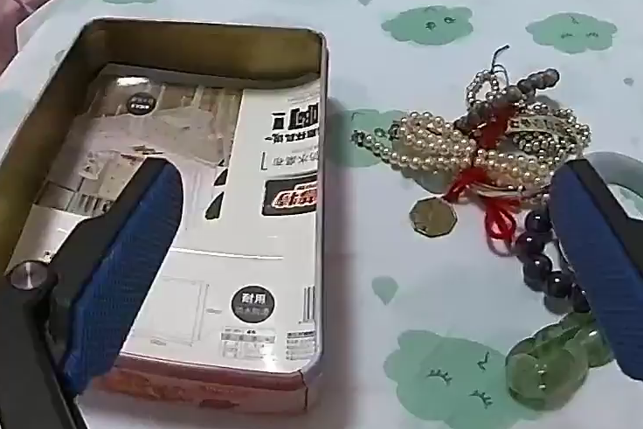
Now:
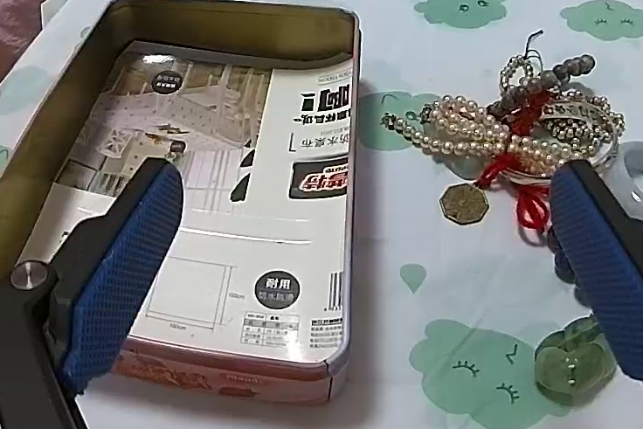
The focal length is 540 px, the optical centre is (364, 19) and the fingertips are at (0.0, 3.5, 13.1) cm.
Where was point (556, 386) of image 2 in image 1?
[527, 391]
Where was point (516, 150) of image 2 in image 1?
[483, 164]
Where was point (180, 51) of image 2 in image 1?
[153, 73]
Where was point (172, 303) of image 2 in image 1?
[152, 320]
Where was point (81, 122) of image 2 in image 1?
[58, 145]
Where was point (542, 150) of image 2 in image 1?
[509, 163]
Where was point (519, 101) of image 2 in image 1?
[485, 116]
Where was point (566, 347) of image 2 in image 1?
[536, 353]
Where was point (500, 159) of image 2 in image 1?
[467, 173]
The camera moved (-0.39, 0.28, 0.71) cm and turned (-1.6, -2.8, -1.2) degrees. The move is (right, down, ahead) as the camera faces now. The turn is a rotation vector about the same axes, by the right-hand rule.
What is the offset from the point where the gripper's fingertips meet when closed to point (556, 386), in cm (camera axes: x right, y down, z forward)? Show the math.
Same point in image 1: (527, 391)
Lens distortion: too large to triangulate
Depth by eye ≈ 15.8 cm
Right of the camera ≈ 7.2 cm
Down from the camera ≈ 13.7 cm
From the fingertips = (right, down, depth) - fingertips = (7.2, 13.7, 15.8) - (0.0, 3.5, 13.1) = (7.2, 10.2, 2.7) cm
Between the fingers? no
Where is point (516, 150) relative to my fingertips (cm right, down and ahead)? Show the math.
Same point in image 1: (483, 164)
Lens distortion: small
With the camera's turn undone = (483, 164) rotated by (1.6, 2.8, 1.2) degrees = (507, 152)
Disparity in x = 507 - 516 = -9 px, too small to triangulate
Depth by eye ≈ 25.4 cm
Right of the camera ≈ 7.6 cm
Down from the camera ≈ 6.5 cm
From the fingertips = (right, down, depth) - fingertips = (7.6, 6.5, 25.4) - (0.0, 3.5, 13.1) = (7.6, 3.0, 12.3) cm
Between the fingers? no
